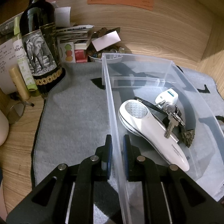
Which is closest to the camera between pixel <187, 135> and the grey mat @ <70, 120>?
pixel <187, 135>
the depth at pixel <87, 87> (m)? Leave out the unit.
0.223
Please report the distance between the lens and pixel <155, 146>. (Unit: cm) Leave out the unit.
13.1
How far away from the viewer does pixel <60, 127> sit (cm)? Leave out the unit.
16.7
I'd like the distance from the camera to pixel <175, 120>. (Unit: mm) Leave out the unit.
160
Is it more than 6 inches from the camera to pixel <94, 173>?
No.
